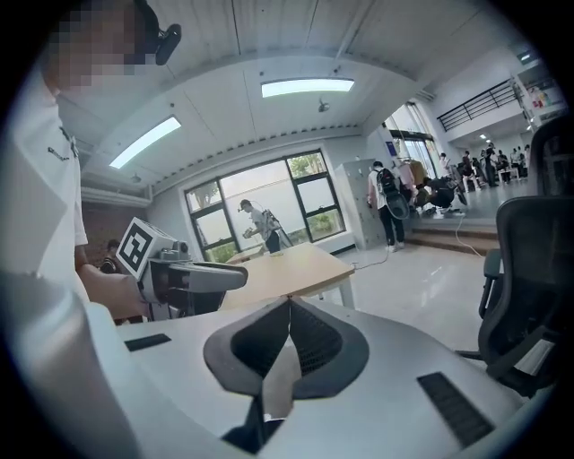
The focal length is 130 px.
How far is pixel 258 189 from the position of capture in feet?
9.76

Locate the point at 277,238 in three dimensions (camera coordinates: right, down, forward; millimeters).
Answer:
(-207, 116, 2238)

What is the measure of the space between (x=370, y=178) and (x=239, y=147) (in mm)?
2634

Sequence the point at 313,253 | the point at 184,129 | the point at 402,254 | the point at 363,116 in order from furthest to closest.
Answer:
the point at 363,116, the point at 402,254, the point at 184,129, the point at 313,253

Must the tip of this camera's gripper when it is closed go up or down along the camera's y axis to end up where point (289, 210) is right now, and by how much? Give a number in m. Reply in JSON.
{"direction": "up", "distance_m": 0.528}

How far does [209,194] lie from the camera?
2.83 metres

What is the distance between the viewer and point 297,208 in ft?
10.08

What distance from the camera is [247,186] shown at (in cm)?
294.7

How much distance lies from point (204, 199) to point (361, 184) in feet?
11.30

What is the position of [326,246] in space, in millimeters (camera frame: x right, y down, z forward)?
(820, 335, 2953)

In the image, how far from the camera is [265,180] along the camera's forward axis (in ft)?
9.79

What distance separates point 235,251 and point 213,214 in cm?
99.0

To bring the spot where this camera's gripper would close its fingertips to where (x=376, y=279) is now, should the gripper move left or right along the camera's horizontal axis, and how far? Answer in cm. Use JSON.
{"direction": "right", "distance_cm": 116.0}

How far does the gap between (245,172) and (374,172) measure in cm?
267.7

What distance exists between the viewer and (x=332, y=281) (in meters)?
0.58

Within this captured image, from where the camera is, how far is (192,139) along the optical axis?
1.70 m

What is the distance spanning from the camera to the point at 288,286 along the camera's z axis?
637 millimetres

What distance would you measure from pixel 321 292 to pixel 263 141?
3.00 meters

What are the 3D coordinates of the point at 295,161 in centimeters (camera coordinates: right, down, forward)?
(13.0, -164.6, 301.5)

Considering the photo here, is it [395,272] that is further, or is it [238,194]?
[238,194]

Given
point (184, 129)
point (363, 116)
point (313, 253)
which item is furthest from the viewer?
point (363, 116)

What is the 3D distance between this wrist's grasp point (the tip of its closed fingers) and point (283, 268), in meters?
0.84

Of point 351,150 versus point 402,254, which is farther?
point 351,150

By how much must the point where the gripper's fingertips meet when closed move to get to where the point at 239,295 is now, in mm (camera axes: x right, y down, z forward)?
(-269, 302, 576)

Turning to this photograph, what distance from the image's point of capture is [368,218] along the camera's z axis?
8.137 feet

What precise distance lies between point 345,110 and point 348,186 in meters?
1.57
